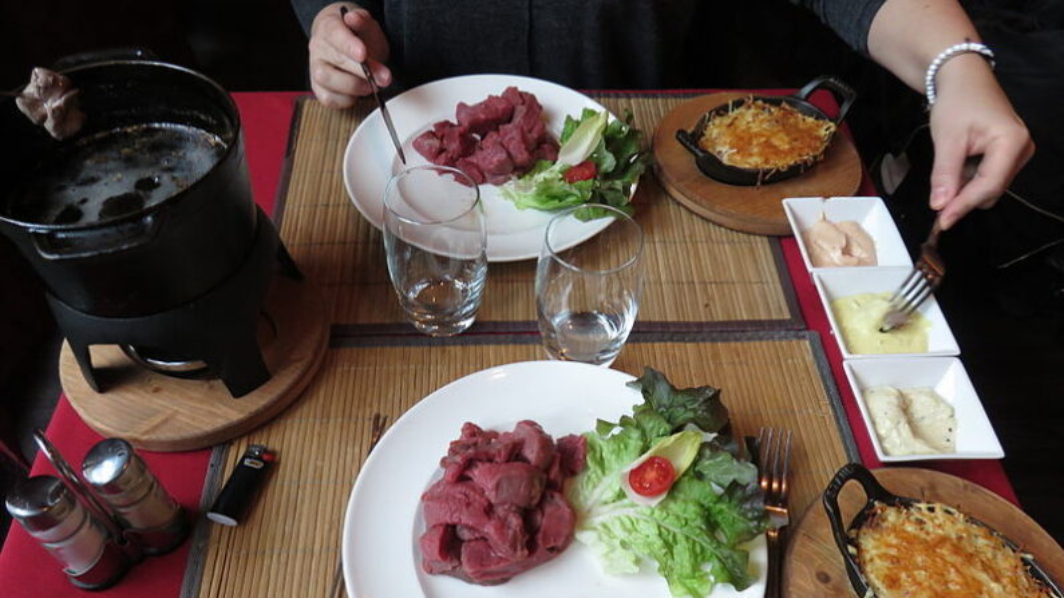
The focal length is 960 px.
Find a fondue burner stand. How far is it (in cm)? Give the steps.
Pixel: (193, 323)
Endpoints: (75, 357), (300, 277)
Apparent span = √((300 − 75)² + (357 − 277)²) = 239 px
Actual span ≈ 16.4 cm
Distance = focal length × actual span ÷ apparent span = 960 × 16.4 ÷ 239 = 65.9 cm
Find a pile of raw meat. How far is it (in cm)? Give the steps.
Pixel: (499, 503)
Endpoints: (434, 573), (570, 435)
Apparent span = √((570 − 434)² + (573 − 435)²) = 194 px
Actual span ≈ 12.6 cm
Distance = focal length × actual span ÷ apparent span = 960 × 12.6 ÷ 194 = 62.4 cm
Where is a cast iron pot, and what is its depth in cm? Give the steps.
Pixel: (790, 101)
Endpoints: (696, 165), (855, 94)
Apparent span = √((855 − 696)² + (165 − 94)²) = 174 px
Actual span ≈ 15.7 cm
Distance = focal length × actual span ÷ apparent span = 960 × 15.7 ÷ 174 = 86.6 cm
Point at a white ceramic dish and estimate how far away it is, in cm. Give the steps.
Pixel: (440, 107)
Endpoints: (352, 137), (633, 187)
Apparent span = √((633 − 352)² + (187 − 137)²) = 285 px
Actual span ≈ 26.3 cm
Distance = focal length × actual span ÷ apparent span = 960 × 26.3 ÷ 285 = 88.6 cm
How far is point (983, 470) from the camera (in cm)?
69.9
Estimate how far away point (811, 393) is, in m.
0.740
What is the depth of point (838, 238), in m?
0.824
